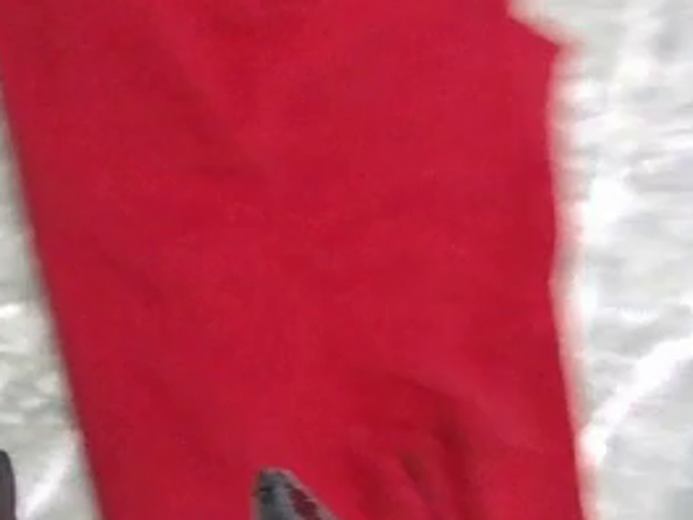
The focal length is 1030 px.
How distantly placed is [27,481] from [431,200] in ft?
0.66

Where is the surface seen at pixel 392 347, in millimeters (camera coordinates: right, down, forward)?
(17, 35, 409)

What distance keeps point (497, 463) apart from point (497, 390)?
0.03m

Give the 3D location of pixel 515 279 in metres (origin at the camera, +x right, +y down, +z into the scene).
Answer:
(0.071, 0.010, 0.462)

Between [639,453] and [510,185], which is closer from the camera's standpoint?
[510,185]

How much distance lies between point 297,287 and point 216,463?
0.07 m

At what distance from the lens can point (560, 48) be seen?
1.637 ft

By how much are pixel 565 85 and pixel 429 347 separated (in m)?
0.15

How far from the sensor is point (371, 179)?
40.7cm

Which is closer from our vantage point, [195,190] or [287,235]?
[195,190]

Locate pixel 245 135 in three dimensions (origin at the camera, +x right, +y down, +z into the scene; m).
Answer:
(-0.036, -0.043, 0.365)

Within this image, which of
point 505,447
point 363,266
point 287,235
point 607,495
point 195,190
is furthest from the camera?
point 607,495

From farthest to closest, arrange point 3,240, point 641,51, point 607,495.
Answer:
point 641,51
point 607,495
point 3,240

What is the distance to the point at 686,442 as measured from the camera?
0.55 m

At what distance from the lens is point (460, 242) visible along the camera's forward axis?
44.0cm

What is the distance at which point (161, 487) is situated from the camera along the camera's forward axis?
33.5 cm

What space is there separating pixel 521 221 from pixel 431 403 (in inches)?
3.76

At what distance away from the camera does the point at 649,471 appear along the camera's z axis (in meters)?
0.53

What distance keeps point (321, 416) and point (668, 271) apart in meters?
0.24

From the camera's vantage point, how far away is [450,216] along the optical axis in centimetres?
43.7

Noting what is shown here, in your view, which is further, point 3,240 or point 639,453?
point 639,453

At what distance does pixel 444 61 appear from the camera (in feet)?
1.43

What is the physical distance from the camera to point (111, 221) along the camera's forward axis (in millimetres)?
329
